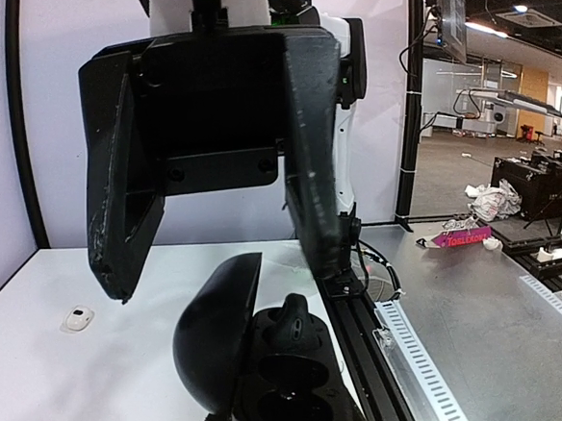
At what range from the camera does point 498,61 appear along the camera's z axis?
167.23 inches

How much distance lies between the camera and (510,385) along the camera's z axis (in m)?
0.344

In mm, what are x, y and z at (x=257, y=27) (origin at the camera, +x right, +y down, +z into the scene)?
(-9, -72, 116)

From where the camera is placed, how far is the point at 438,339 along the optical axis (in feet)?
1.486

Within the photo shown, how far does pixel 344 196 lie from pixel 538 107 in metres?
0.454

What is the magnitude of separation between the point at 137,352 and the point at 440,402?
0.438m

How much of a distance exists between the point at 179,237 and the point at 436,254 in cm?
64.0

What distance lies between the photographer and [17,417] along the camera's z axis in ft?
0.926

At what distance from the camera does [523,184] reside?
2637 millimetres

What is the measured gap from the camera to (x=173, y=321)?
512 mm

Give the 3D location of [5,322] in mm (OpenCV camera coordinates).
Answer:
(-529, 213, 452)

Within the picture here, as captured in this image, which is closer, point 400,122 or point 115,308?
point 115,308

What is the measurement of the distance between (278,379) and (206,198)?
756mm

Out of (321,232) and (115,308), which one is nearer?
(321,232)

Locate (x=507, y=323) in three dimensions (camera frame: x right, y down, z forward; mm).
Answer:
(402, 196, 465)

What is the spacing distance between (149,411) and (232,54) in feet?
1.359

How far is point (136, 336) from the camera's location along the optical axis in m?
0.469

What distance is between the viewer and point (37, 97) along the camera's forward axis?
653 mm

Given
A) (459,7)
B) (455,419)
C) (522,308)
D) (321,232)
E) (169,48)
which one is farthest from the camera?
(459,7)

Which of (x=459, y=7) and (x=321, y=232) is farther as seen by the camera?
(x=459, y=7)

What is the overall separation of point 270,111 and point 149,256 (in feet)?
2.223

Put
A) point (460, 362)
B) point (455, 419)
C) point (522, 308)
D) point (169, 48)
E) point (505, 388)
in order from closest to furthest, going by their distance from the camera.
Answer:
point (169, 48) → point (455, 419) → point (505, 388) → point (460, 362) → point (522, 308)

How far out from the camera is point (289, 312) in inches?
3.61
